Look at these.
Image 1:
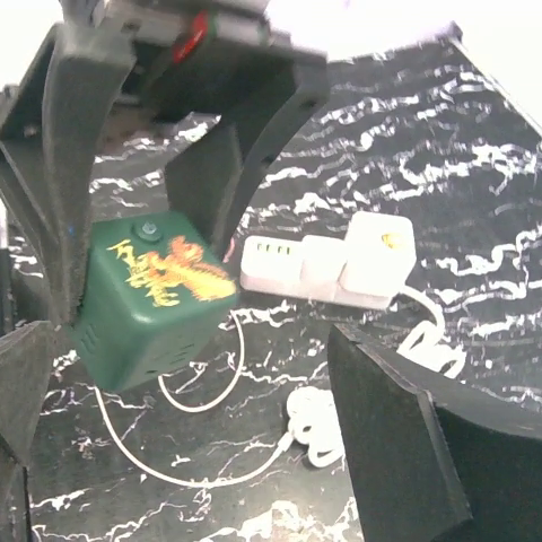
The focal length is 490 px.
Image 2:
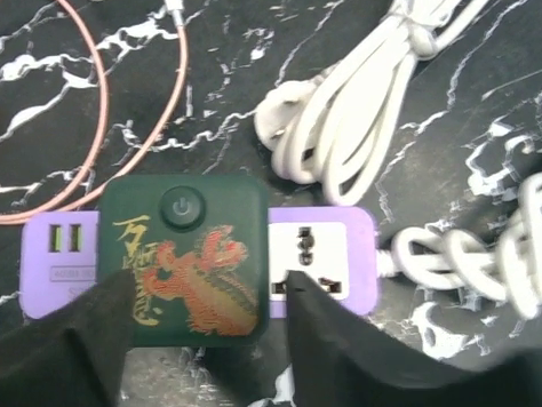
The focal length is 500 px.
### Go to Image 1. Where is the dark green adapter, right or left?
left

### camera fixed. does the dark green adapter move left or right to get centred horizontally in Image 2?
right

